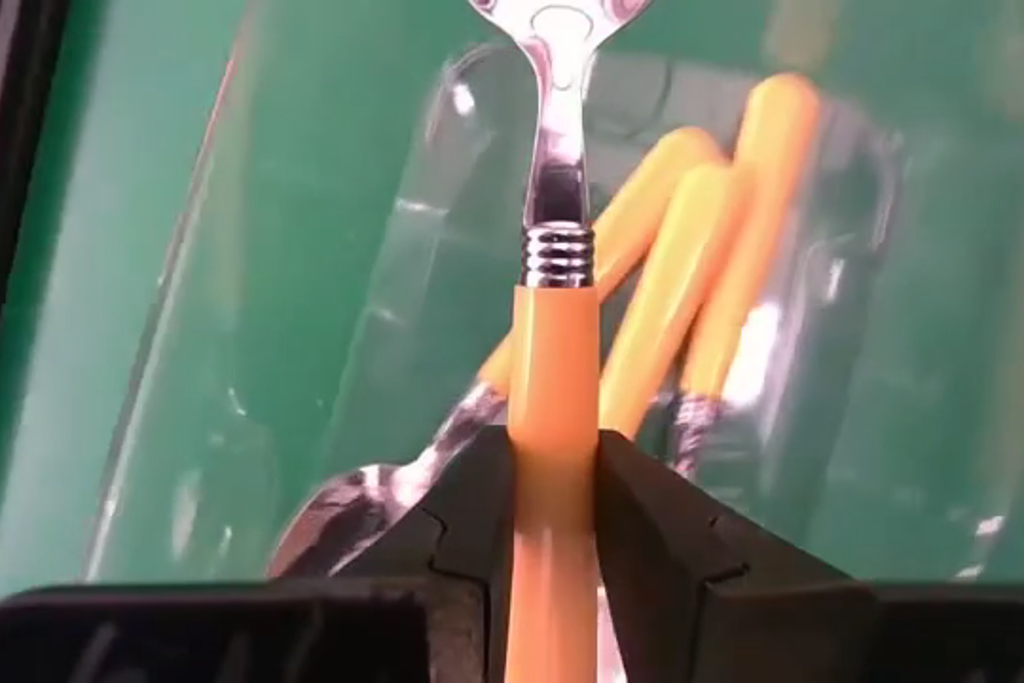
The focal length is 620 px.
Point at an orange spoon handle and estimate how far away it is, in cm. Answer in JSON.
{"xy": [700, 226], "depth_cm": 17.6}
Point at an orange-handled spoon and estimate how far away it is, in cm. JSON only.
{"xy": [784, 101], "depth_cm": 17.8}
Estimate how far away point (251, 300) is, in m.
0.203
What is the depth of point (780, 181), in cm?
17.7
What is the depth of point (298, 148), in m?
0.203
